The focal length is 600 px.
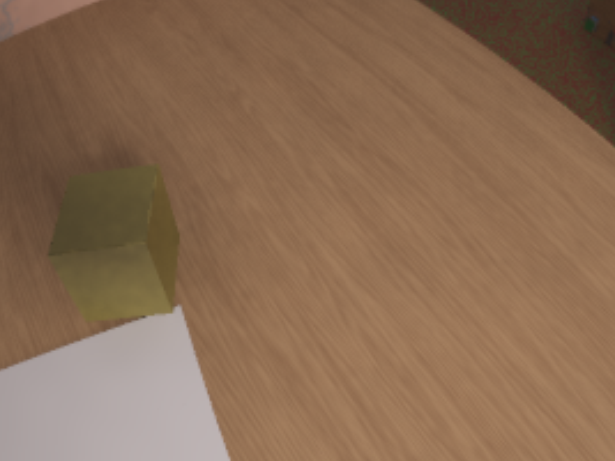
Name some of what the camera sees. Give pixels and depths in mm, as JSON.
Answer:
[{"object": "block", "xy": [118, 243], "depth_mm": 319}]

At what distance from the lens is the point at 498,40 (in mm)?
1904

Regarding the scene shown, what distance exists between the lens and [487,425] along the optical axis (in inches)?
12.17

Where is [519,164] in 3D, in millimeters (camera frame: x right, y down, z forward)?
(165, -56, 453)

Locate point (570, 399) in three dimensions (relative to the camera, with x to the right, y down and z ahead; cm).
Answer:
(15.3, 9.6, 31.6)

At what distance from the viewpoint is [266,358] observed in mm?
346

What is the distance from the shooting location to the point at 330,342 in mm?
351

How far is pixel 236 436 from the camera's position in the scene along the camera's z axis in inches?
12.34

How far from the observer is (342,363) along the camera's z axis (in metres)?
0.341

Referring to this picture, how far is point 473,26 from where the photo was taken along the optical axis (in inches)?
77.39

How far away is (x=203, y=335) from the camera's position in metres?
0.359
